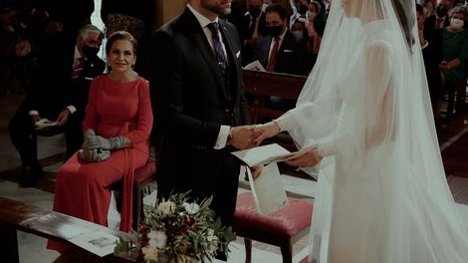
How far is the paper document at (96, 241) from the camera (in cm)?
246.7
